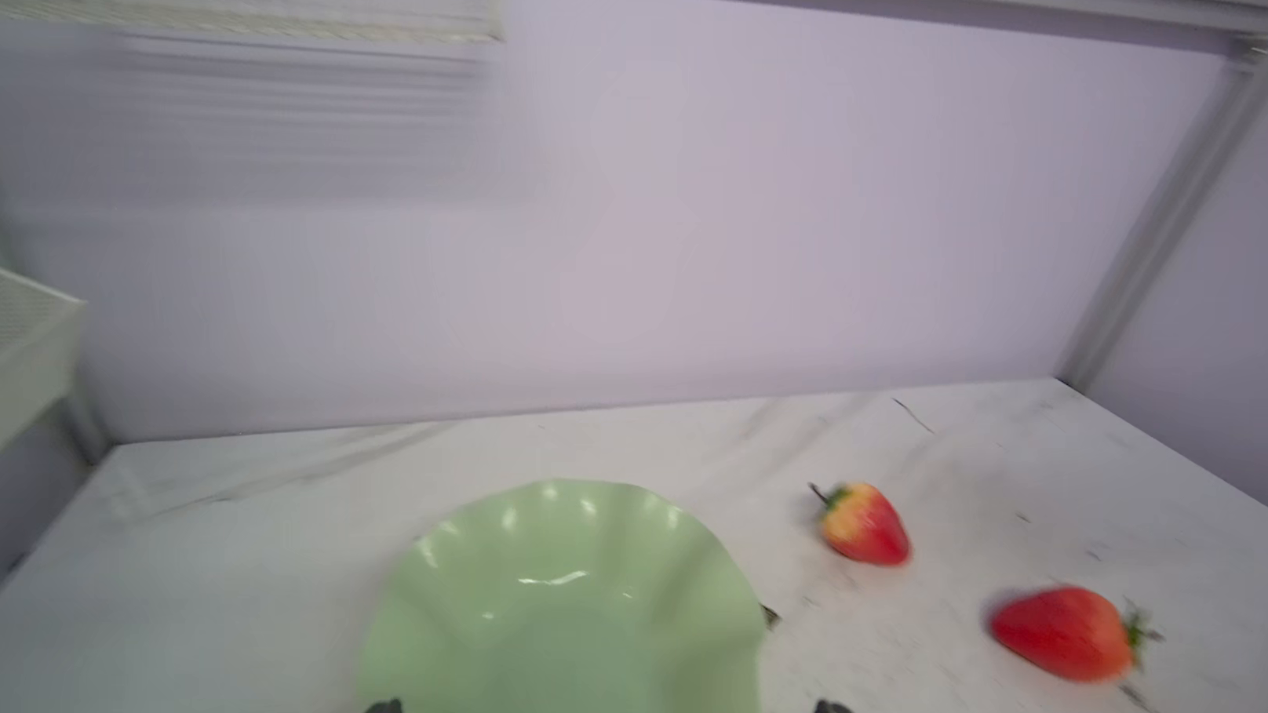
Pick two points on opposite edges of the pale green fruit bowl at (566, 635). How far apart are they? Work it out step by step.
Actual size ≈ 21.0 cm
Edges: (374, 623), (757, 698)
Apparent size = √((757 - 374)² + (698 - 623)²) = 390 px
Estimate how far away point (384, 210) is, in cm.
47.5
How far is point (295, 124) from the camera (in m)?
0.429
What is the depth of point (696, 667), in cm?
32.4
